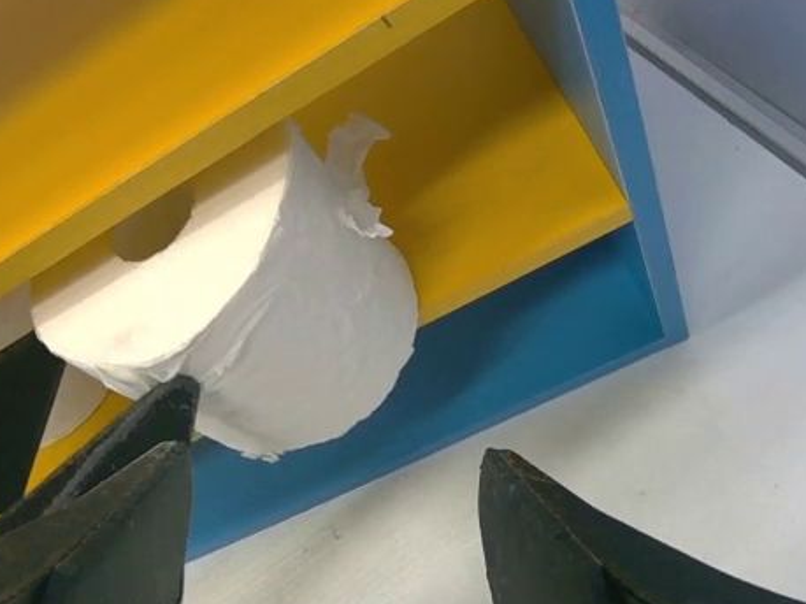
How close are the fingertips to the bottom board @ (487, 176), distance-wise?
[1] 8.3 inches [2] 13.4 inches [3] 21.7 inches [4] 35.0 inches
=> [1] 8.3 inches
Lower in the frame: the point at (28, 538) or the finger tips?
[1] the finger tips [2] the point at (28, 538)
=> [2] the point at (28, 538)
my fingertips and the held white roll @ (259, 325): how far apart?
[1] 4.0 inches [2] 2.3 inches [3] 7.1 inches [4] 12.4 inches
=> [1] 4.0 inches
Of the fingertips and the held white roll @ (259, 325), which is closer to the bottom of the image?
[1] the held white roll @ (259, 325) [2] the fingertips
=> [2] the fingertips
